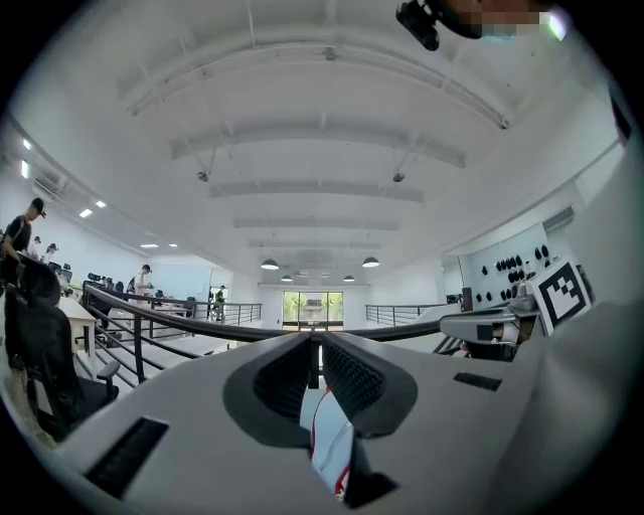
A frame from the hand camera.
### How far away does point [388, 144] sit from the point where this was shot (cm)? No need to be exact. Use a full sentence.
From where the picture was taken, point [388, 144] is about 216 centimetres away.

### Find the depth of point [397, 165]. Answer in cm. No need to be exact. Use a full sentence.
Looking through the camera, point [397, 165] is about 276 centimetres away.

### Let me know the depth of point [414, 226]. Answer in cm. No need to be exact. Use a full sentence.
Looking through the camera, point [414, 226] is about 443 centimetres away.

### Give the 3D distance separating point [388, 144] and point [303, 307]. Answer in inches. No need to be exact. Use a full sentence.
distance from point [388, 144] to point [303, 307] is roughly 295 inches

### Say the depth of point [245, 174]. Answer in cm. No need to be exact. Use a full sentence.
Measured from the camera, point [245, 174] is 306 centimetres away.

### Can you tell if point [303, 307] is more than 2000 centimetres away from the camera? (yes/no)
no

